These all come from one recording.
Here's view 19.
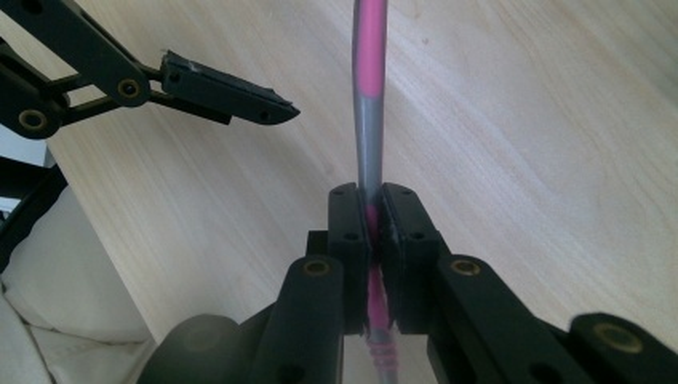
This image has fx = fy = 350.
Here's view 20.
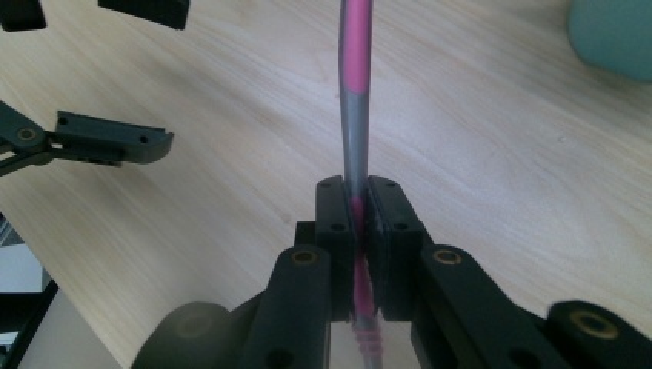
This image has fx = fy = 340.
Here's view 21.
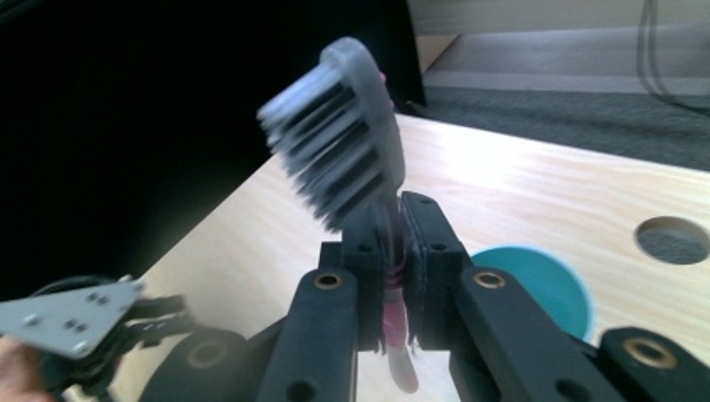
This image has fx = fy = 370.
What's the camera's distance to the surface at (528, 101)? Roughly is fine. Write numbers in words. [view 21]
one hundred forty centimetres
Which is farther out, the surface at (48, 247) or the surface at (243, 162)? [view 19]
the surface at (48, 247)
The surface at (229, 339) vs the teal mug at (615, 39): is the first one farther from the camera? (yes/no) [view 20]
no
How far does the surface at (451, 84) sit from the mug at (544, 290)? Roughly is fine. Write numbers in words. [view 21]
one hundred fifty-nine centimetres
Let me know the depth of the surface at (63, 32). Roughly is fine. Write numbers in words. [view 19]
eight centimetres
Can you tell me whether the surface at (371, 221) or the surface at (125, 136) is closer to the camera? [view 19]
the surface at (371, 221)
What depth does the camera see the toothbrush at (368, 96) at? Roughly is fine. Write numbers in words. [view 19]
eight centimetres
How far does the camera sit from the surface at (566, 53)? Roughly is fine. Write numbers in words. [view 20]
nineteen centimetres
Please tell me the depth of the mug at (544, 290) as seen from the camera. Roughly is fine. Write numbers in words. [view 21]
twenty-five centimetres
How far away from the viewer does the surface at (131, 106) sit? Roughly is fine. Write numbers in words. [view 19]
ten centimetres
